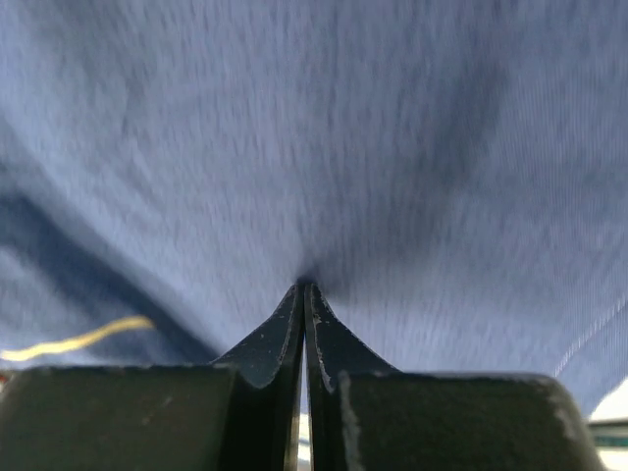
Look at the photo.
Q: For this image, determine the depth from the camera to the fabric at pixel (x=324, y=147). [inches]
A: 4.1 inches.
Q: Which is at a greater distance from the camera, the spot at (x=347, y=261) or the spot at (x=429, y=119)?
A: The spot at (x=347, y=261).
